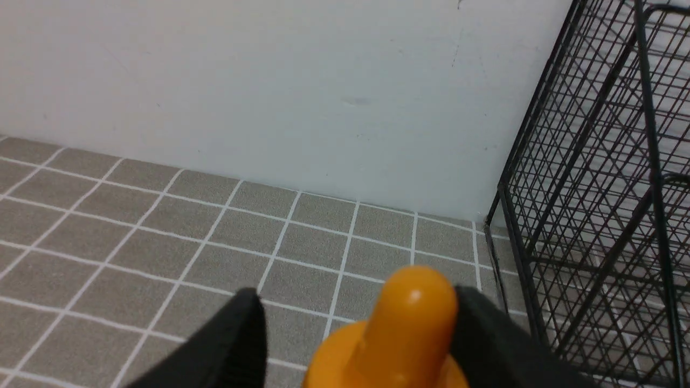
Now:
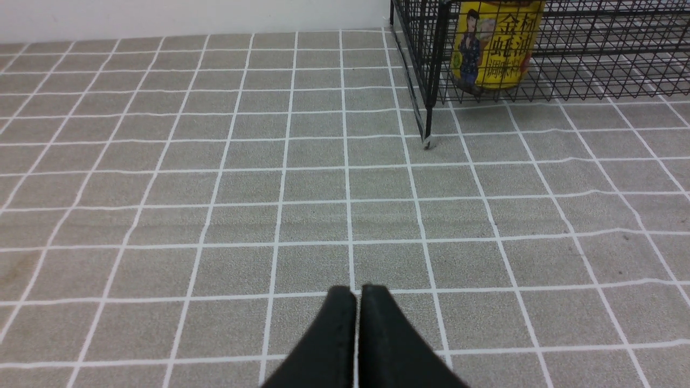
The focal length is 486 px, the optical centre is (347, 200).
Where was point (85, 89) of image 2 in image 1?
[33, 242]
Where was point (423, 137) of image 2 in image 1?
out of view
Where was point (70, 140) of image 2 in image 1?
out of view
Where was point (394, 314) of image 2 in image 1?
on the gripper
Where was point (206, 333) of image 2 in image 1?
out of view
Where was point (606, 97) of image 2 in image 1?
out of view
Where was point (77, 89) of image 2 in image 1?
[23, 239]
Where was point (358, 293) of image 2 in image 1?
on the gripper
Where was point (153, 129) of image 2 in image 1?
[95, 360]
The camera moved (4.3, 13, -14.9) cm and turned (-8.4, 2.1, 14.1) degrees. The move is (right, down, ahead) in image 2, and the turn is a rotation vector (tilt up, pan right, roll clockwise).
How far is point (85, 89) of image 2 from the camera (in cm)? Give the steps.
In image 1: (33, 242)
Lens distortion: small
With the camera's turn undone = (33, 242) rotated by (8.4, -2.1, -14.1) degrees = (23, 250)
Disparity in y = 250 − 89 = 161 px
Pixels from centre = 250 − 200 = 50 px
Depth = (focal length × move down − pixels from centre × move ahead) ÷ disparity = (486 × 13 − 50 × (-14.9)) ÷ 161 = (6318 − (-745)) ÷ 161 = 7063 ÷ 161 = 43.9 cm
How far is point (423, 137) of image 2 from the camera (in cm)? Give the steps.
In image 1: out of view, so can't triangulate
Depth ≈ 38.2 cm
